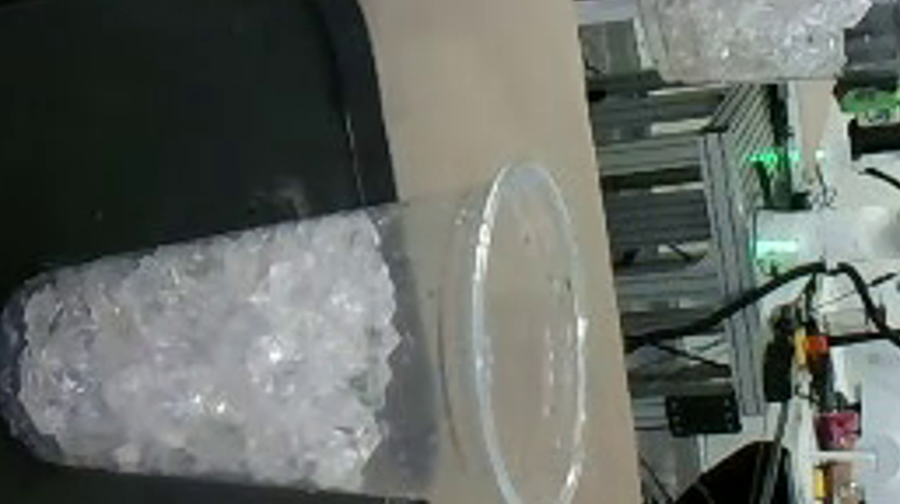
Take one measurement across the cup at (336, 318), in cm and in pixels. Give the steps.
Physical size: about 15.6 cm
Edges: (37, 276), (582, 353)
Size in the image = sqrt((582 - 37)^2 + (353 - 276)^2) = 550 px
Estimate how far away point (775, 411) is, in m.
2.793
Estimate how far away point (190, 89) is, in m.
0.421
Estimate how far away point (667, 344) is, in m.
2.743
